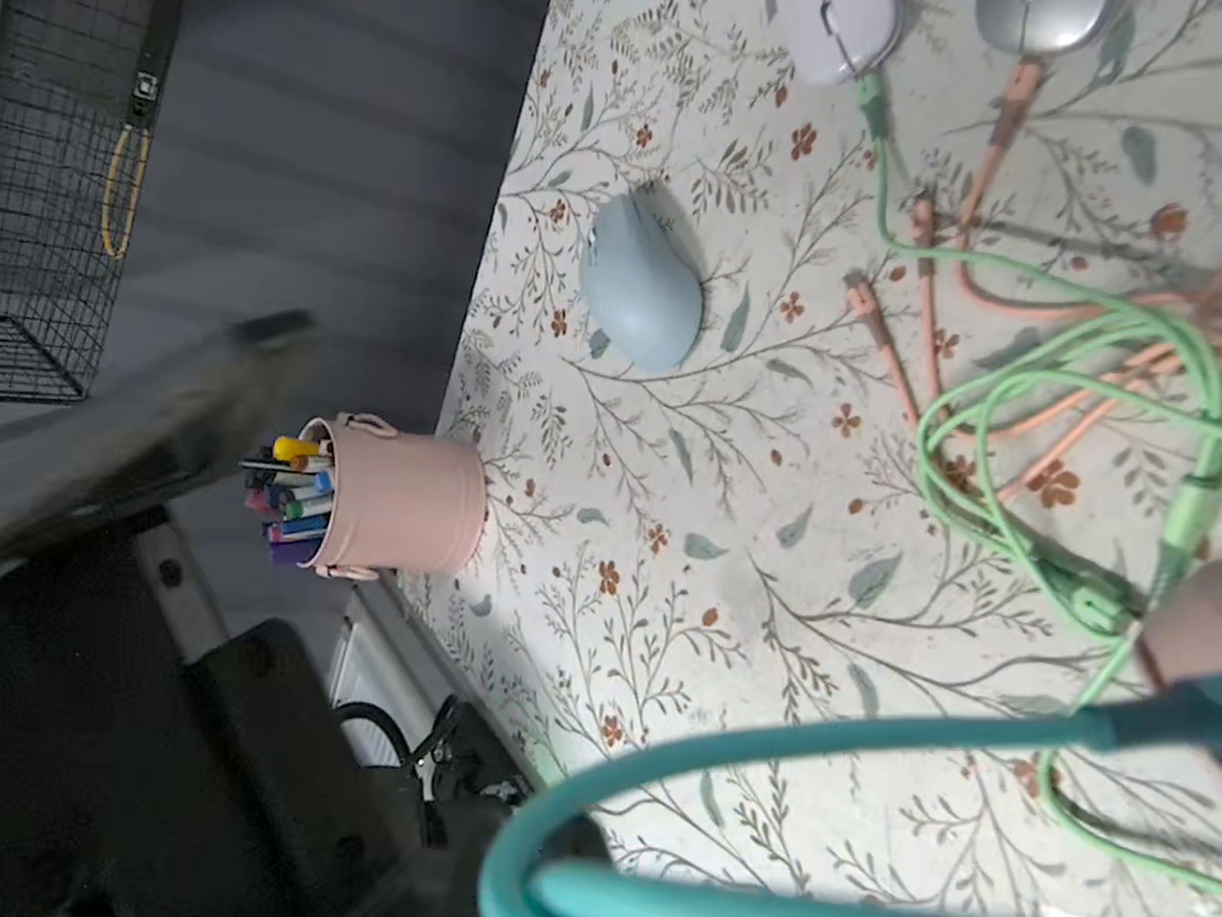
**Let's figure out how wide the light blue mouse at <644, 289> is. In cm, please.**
Around 5.9 centimeters

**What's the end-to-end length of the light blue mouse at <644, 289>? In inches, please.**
Around 3.7 inches

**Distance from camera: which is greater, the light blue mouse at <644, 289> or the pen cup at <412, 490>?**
The pen cup

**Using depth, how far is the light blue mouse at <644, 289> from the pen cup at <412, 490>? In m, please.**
Around 0.223 meters

